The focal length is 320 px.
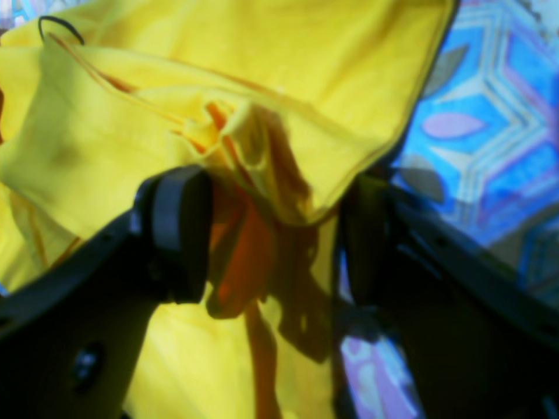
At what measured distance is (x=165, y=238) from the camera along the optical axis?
8.0 cm

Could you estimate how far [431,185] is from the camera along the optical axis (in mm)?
103

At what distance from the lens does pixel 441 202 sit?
10.3cm

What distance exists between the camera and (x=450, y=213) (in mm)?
102

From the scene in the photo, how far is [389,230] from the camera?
3.21 inches

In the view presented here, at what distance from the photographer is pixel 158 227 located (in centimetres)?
8.0
